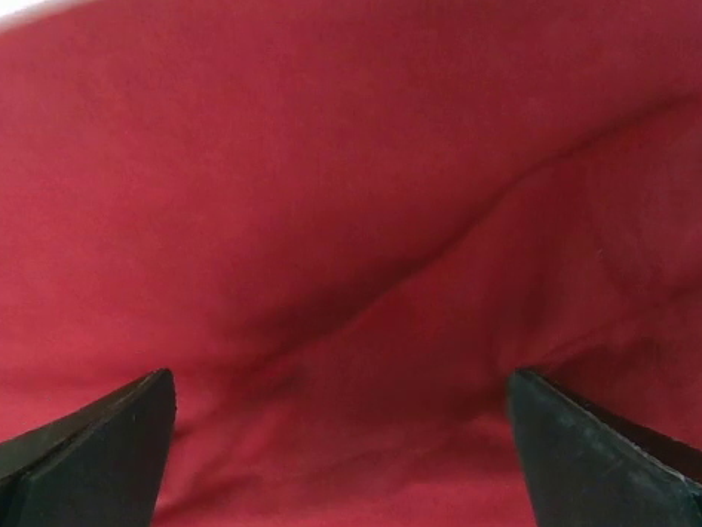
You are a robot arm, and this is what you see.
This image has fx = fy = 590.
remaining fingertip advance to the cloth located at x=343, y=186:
3 centimetres
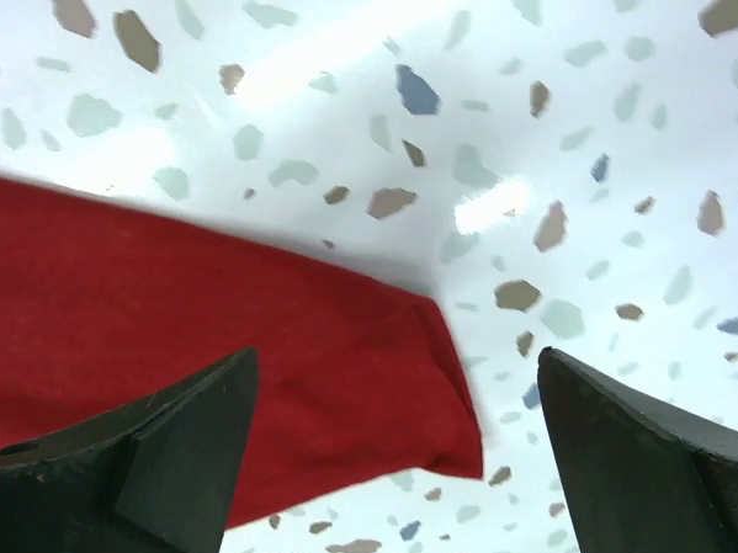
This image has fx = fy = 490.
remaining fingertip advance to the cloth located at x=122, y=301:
5 centimetres
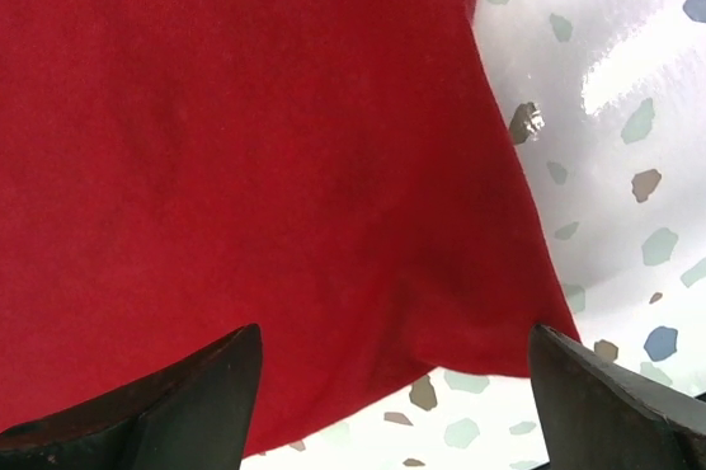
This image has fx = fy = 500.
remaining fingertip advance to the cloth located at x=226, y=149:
6 centimetres
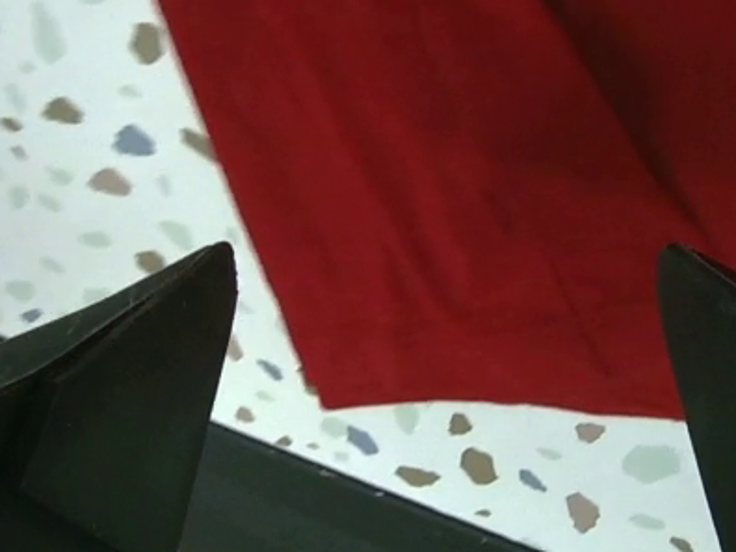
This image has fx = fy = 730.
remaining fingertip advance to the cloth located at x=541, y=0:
6 centimetres
